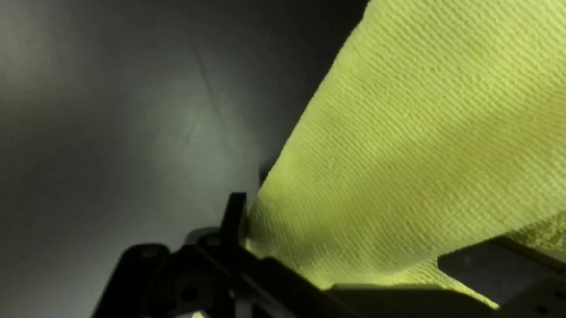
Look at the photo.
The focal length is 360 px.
> Which is nearer in depth, point (43, 238) or point (223, 24)?
Point (223, 24)
> If I drew a straight line from point (73, 169) to point (71, 241), how long would it be?
Around 2.2 in
> Is it point (30, 195) or point (458, 188) that's closer to the camera?
Point (458, 188)
> Find the depth of point (233, 292).
Around 3.8 in
